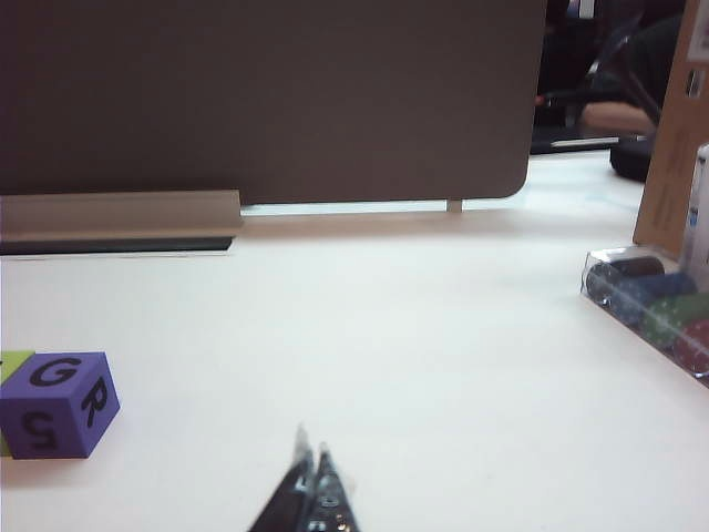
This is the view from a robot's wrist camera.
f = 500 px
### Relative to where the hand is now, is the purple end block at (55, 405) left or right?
Left, no doubt.

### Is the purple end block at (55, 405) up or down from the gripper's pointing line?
You'd move down.

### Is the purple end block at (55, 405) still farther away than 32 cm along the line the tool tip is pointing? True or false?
False

